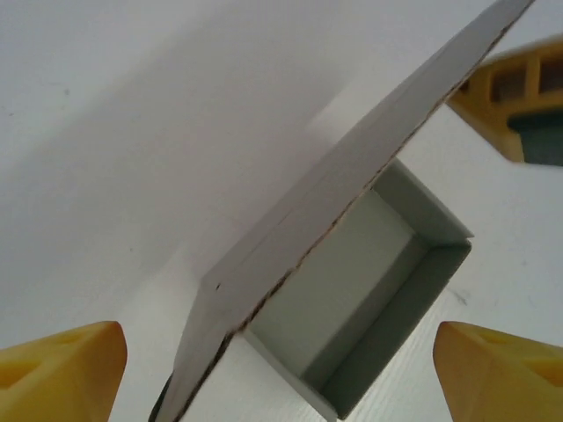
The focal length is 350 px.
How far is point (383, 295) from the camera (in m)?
0.252
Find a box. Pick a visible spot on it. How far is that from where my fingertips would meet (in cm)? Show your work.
Where the fingertips would meet: at (285, 338), depth: about 9.3 cm
Box: at (329, 331), depth: about 23.8 cm
Forward = object depth - fingertip depth = 23.8 - 9.3 = 14.5 cm
Right of the fingertips: about 3.4 cm
Down from the fingertips: about 4.9 cm
Distance = sqrt(forward^2 + right^2 + down^2) = sqrt(14.5^2 + 3.4^2 + 4.9^2) = 15.7 cm
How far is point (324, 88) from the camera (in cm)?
27.9
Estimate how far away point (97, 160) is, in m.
0.229
